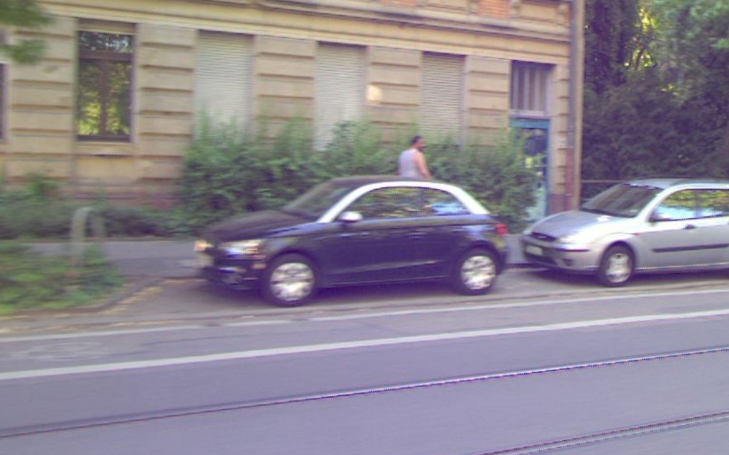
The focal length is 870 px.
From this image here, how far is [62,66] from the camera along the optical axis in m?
15.3

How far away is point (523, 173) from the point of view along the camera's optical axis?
17.6 meters

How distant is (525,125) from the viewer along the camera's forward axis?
64.2ft

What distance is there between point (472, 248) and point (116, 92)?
10.6 meters

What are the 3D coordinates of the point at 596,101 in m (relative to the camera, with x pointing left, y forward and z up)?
(-6.39, 23.24, 3.34)

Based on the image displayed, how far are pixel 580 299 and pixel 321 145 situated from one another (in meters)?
7.00

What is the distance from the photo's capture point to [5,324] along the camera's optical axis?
28.9ft

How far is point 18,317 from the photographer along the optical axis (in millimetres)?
8937

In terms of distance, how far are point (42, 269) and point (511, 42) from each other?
1215 cm

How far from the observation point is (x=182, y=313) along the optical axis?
943 centimetres

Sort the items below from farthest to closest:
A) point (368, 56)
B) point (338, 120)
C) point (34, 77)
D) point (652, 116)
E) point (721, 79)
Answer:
point (652, 116), point (721, 79), point (368, 56), point (338, 120), point (34, 77)

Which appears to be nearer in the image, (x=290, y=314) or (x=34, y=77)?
(x=290, y=314)

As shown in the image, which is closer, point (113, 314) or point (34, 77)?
point (113, 314)

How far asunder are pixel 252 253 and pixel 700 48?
15.2 m

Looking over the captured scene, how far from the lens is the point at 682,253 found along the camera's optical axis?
1259 centimetres

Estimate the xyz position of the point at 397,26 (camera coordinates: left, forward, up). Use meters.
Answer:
(-0.69, 17.75, 3.98)

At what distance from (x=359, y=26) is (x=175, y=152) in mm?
4291

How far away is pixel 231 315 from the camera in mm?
9317

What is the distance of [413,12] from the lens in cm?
1773

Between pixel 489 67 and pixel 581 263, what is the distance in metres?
7.67

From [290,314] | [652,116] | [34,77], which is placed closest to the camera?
[290,314]

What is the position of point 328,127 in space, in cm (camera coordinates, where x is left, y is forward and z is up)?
(70, 1759, 194)
